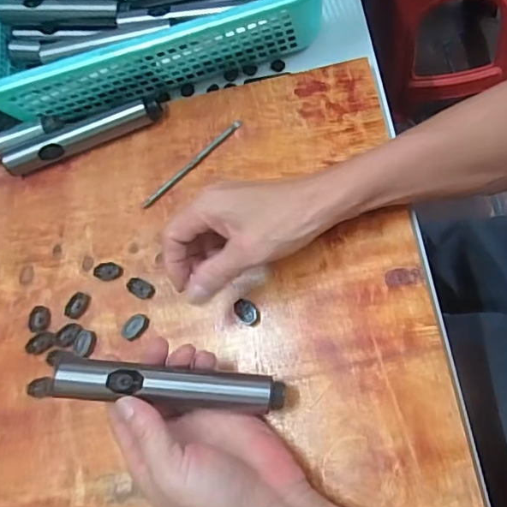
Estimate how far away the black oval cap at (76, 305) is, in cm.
43.1
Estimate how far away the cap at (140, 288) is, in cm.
43.0
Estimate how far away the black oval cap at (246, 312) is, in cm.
41.1
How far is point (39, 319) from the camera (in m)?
0.428
